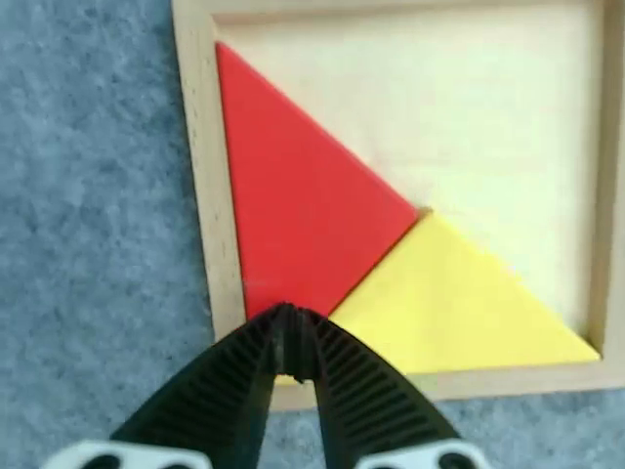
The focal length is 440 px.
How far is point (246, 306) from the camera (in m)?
0.122
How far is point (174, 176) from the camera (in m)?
0.122
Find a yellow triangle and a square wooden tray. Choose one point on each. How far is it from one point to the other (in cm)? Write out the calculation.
Yellow triangle: at (455, 309), depth ≈ 12.2 cm
Square wooden tray: at (200, 175), depth ≈ 11.4 cm
Difference across the image ≈ 7.7 cm
Depth difference = 12.2 - 11.4 = 0.8 cm
Total distance = sqrt(difference across the image^2 + depth difference^2) = sqrt(7.7^2 + 0.8^2) = 7.7 cm
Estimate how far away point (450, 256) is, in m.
0.119
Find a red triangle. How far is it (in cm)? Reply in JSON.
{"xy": [298, 204], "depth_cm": 11.5}
